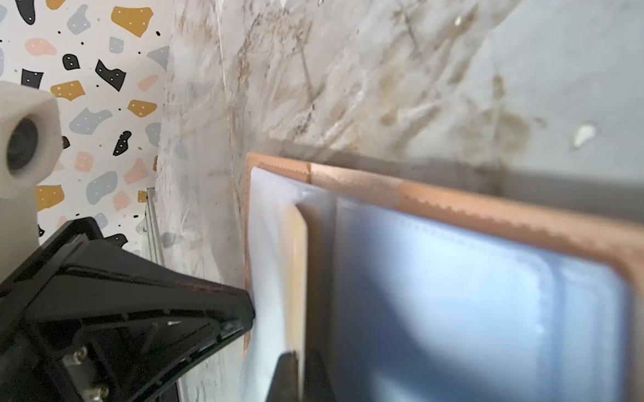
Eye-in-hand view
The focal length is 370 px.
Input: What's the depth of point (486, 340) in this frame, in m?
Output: Looking through the camera, point (486, 340) is about 0.076m away.
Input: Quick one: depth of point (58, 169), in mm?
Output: In camera coordinates, point (58, 169) has a depth of 542mm.
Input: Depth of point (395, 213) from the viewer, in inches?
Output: The range from the camera to point (395, 213) is 3.8in.
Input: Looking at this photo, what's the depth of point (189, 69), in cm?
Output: The distance between the lens and point (189, 69) is 34.8cm.
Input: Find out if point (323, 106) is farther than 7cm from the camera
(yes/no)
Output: Yes.
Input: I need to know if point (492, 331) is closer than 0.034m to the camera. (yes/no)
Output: No.
